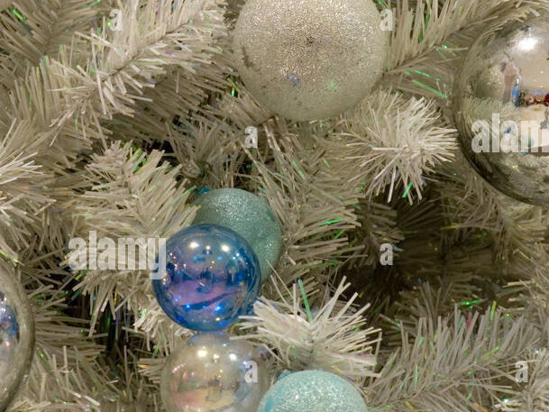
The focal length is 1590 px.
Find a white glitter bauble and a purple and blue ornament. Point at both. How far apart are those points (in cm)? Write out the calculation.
White glitter bauble: pixel (308, 44), depth ~ 104.7 cm
Purple and blue ornament: pixel (207, 278), depth ~ 105.3 cm
Offset across the image ~ 16.7 cm
Depth offset = 105.3 - 104.7 = 0.6 cm
Total distance = sqrt(offset across the image**2 + depth offset**2) = sqrt(16.7**2 + 0.6**2) = 16.7 cm
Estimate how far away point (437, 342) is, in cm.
113.0
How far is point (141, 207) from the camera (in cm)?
106.7
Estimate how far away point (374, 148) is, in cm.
106.9
